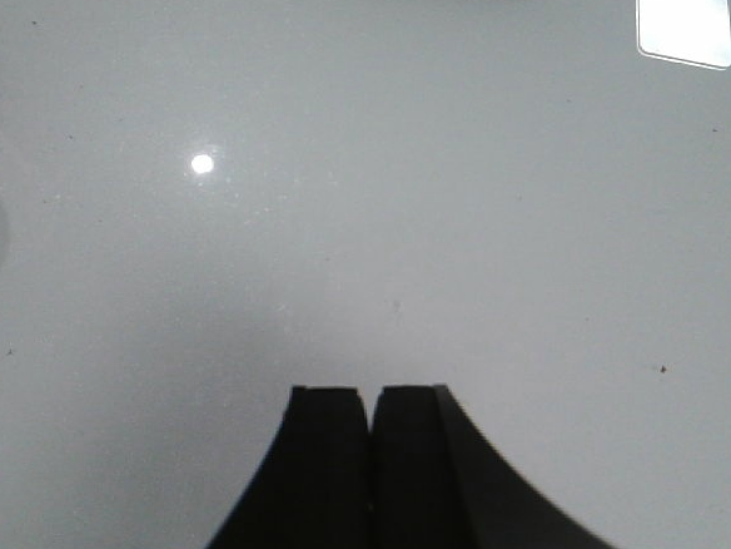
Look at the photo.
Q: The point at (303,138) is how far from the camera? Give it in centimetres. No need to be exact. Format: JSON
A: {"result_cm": 38}
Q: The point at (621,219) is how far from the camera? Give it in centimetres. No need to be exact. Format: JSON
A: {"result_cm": 38}
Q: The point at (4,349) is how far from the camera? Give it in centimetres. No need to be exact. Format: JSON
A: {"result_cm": 32}
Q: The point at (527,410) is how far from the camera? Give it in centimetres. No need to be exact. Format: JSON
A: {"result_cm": 33}
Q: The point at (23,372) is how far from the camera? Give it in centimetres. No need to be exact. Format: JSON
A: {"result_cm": 31}
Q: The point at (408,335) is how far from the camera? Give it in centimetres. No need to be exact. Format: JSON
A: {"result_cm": 34}
